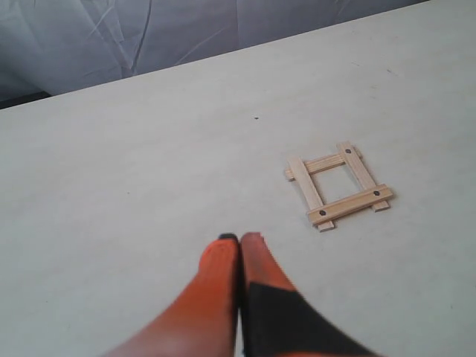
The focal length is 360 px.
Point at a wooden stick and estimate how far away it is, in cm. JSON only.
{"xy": [362, 200], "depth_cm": 44.1}
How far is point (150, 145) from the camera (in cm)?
53.3
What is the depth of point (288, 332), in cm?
6.6
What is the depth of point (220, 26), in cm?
78.7
